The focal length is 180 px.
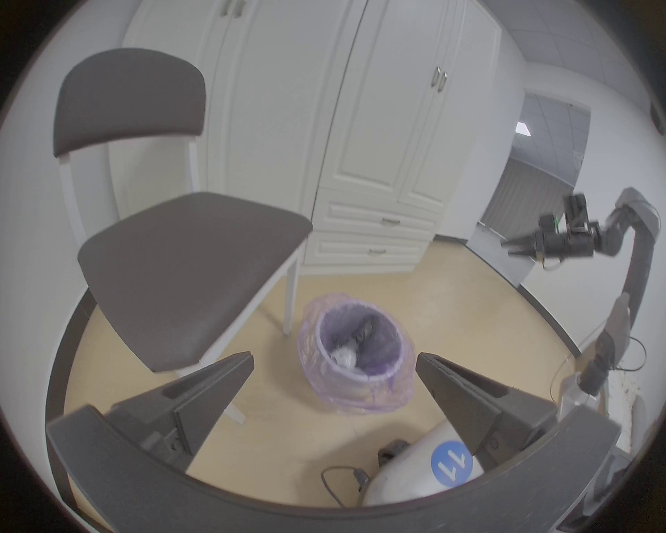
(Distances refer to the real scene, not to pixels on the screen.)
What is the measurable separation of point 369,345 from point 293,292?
26.2cm

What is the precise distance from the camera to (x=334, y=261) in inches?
36.25

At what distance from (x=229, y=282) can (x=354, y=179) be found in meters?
0.645

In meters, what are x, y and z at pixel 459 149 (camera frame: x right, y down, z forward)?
(0.657, -0.614, 0.703)

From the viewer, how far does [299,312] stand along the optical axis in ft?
2.400

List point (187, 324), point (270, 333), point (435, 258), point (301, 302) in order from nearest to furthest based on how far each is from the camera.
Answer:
point (187, 324)
point (270, 333)
point (301, 302)
point (435, 258)

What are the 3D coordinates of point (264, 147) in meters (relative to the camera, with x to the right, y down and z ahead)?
(-0.221, -0.393, 0.501)

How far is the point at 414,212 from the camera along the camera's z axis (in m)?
0.876

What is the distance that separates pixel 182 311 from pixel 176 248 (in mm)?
122

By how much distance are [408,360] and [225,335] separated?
1.327 feet

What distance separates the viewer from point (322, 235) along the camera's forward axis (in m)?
0.790

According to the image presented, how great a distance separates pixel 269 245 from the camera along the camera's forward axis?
27.1 centimetres

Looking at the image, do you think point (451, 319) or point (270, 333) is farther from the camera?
point (451, 319)

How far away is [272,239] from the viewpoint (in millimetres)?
287

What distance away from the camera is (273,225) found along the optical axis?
1.085 feet

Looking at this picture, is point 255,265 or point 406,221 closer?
point 255,265

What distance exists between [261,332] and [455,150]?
4.009 ft

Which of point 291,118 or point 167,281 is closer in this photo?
point 167,281

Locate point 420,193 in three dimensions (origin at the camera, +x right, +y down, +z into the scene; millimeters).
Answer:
(444, -376, 813)

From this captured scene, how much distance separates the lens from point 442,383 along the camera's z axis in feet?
0.201

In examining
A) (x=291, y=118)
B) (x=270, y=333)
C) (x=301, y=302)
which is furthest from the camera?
(x=301, y=302)

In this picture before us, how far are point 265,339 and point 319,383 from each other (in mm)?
325

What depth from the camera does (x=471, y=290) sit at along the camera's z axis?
49.43 inches
